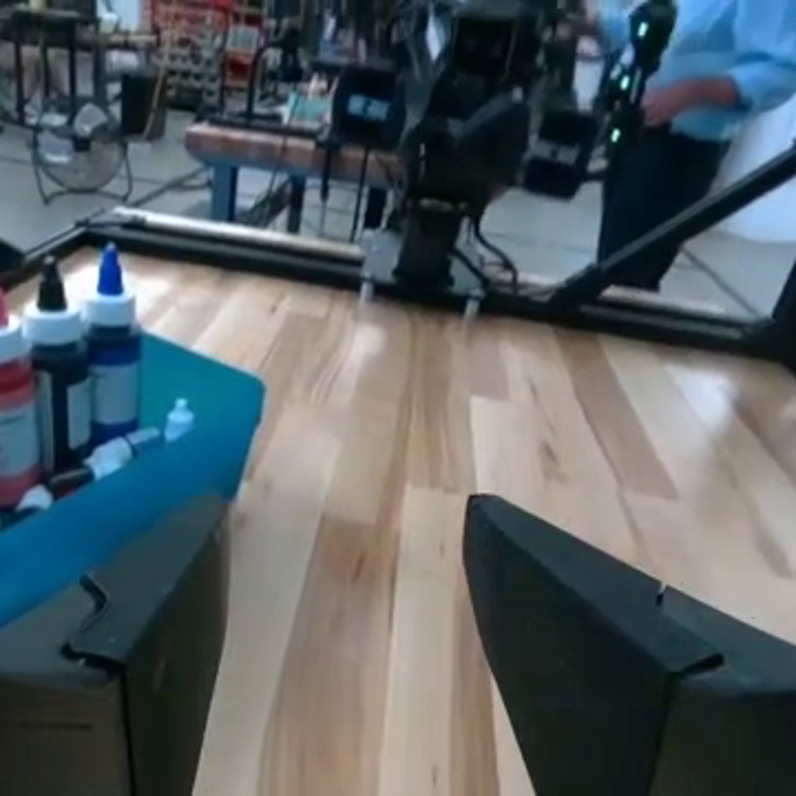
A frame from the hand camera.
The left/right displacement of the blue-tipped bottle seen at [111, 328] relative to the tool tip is 0.11 meters left.
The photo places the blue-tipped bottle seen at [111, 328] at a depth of 0.39 meters.
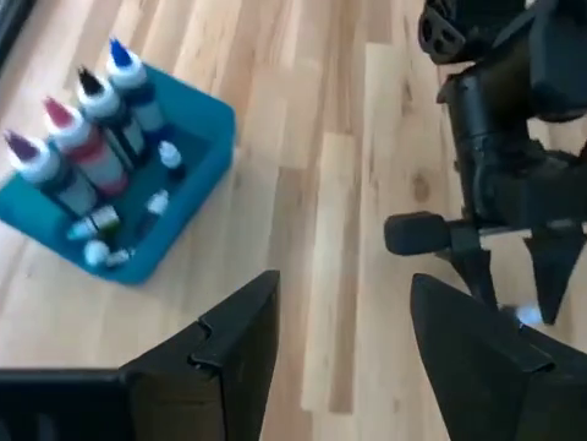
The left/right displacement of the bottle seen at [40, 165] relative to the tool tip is 0.22 meters left.
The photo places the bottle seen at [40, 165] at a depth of 0.30 meters.
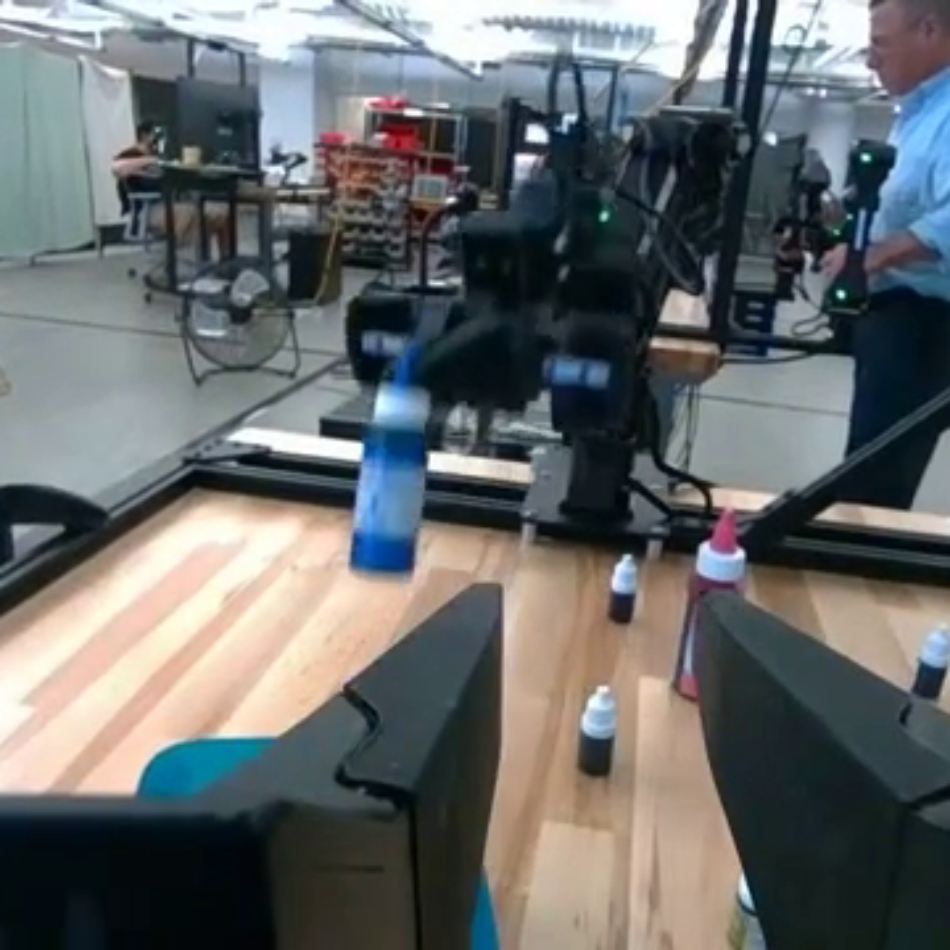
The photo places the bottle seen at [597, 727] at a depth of 0.45 meters.
